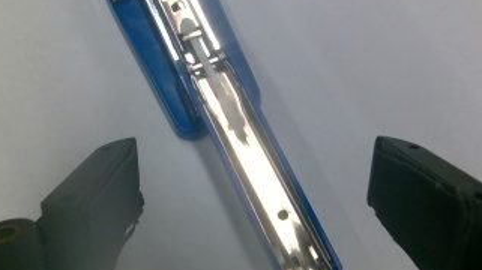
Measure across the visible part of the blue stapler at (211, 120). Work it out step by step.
Physical span ≈ 4.4 cm
Opposite edges: (180, 136), (259, 96)
Span in the image = √((259 - 180)² + (136 - 96)²) = 89 px
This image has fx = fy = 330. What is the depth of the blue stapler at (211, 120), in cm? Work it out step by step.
Depth = focal length · physical span / span in the image = 330 · 4.4 / 89 = 16.3 cm
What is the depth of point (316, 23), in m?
0.19
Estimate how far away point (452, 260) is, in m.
0.07
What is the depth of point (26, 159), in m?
0.17
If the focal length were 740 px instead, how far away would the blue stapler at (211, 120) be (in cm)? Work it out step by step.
Depth = focal length · physical span / span in the image = 740 · 4.4 / 89 = 36.6 cm
